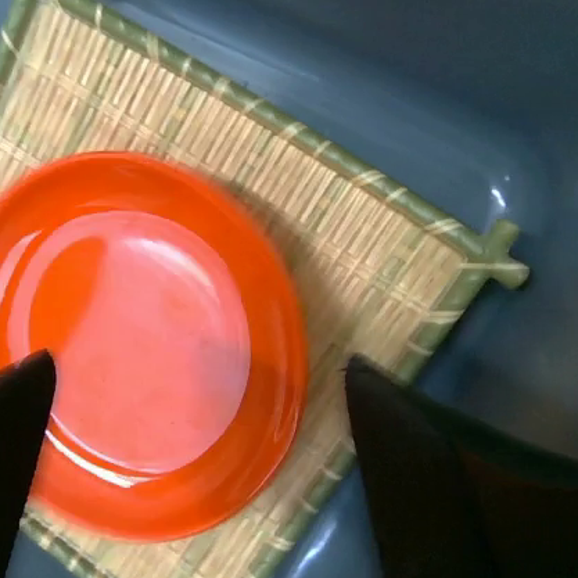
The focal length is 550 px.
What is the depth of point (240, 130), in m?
0.210
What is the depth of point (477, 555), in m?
0.073
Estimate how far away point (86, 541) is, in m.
0.237
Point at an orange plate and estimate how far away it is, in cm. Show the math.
Location: (117, 262)
Opposite edges: (27, 174), (239, 509)
Apparent span = √((239 − 27)² + (509 − 174)²) = 396 px
Actual span ≈ 14.5 cm
Distance from the camera = focal length × actual span ÷ apparent span = 550 × 14.5 ÷ 396 = 20.1 cm
